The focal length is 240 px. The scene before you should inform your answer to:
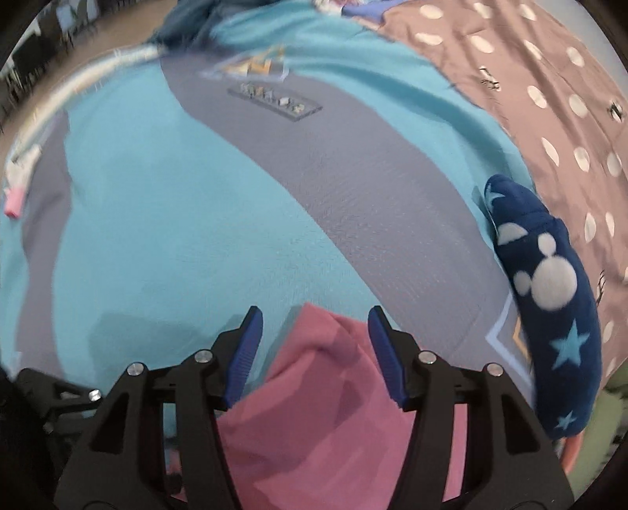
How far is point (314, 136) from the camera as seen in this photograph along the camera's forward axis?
0.203 m

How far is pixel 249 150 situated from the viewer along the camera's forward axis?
196mm

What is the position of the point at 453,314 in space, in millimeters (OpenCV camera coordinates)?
(106, 50, 157)

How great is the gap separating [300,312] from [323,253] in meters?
0.042

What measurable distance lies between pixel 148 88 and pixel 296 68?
0.999ft

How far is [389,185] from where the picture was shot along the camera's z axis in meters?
0.190

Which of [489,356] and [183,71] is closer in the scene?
[489,356]

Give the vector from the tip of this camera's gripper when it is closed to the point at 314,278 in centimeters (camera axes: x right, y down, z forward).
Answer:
(-0.1, -1.8, 1.8)

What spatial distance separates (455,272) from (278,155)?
176 mm

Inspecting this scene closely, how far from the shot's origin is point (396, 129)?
23.3 centimetres

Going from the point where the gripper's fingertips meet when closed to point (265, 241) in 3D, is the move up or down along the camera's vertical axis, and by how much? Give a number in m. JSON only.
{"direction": "up", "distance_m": 0.041}

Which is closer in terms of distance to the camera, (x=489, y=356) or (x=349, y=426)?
(x=349, y=426)

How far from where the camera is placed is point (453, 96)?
0.276 metres

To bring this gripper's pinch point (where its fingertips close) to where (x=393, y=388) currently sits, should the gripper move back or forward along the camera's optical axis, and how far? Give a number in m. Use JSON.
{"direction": "back", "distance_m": 0.057}

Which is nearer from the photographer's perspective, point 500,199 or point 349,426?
point 349,426

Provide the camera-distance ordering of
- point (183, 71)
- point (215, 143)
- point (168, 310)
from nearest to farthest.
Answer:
point (168, 310) → point (215, 143) → point (183, 71)

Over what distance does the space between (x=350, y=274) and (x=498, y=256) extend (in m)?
0.212

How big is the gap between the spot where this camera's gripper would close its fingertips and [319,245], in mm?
46

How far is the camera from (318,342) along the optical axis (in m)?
0.120

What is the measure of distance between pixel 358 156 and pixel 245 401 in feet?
0.660

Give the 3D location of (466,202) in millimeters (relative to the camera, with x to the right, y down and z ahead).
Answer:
(169, -52, 226)

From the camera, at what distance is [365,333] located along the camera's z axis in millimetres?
132

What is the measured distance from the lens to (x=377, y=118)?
234 millimetres

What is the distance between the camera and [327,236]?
159 mm

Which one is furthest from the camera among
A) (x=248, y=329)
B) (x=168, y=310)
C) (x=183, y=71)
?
(x=183, y=71)

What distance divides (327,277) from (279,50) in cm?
42.2

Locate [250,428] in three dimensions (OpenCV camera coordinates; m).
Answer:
(-0.036, 0.101, 0.104)
